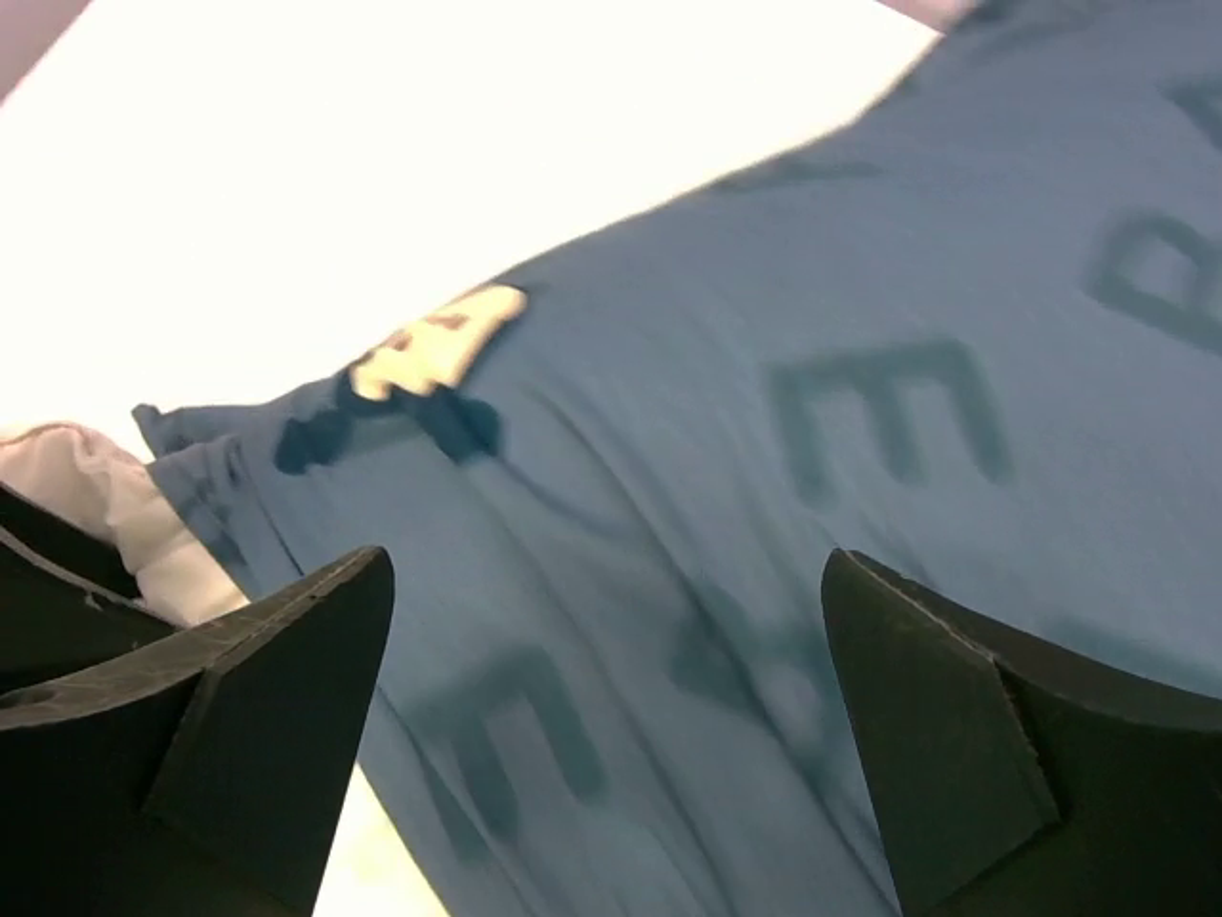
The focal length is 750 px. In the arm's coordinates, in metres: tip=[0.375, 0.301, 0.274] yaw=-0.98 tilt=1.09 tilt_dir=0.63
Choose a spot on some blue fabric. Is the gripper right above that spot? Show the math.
Blue fabric: pixel (860, 440)
Spot straight below the gripper: (610, 568)
Error right in the picture ≈ 0.066 m
Error up in the picture ≈ 0.034 m
Picture right, in the arm's axes = (cos(yaw), sin(yaw)) = (cos(-0.98), sin(-0.98)) = (0.557, -0.830)
Picture up, in the arm's axes = (-sin(yaw), cos(yaw)) = (0.830, 0.557)
Move = error right * picture right + error up * picture up = 0.066 * (0.557, -0.830) + 0.034 * (0.830, 0.557) = (0.065, -0.036) m
Goal = tip + move = (0.375, 0.301) + (0.065, -0.036) = (0.440, 0.265) m
Distance to move = sqrt(0.065^2 + (-0.036)^2) = 0.074 m
Lined up (within 0.02 m)? 0.074 >= 0.02, so no
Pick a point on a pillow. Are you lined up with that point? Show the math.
Pillow: pixel (134, 516)
Spot straight below the gripper: (610, 568)
Error right in the picture ≈ -0.162 m
Error up in the picture ≈ 0.021 m
Picture right, in the arm's axes = (cos(yaw), sin(yaw)) = (cos(-0.98), sin(-0.98)) = (0.557, -0.830)
Picture up, in the arm's axes = (-sin(yaw), cos(yaw)) = (0.830, 0.557)
Move = error right * picture right + error up * picture up = -0.162 * (0.557, -0.830) + 0.021 * (0.830, 0.557) = (-0.073, 0.146) m
Goal = tip + move = (0.375, 0.301) + (-0.073, 0.146) = (0.302, 0.447) m
Distance to move = sqrt((-0.073)^2 + 0.146^2) = 0.163 m
Lined up (within 0.02 m)? 0.163 >= 0.02, so no
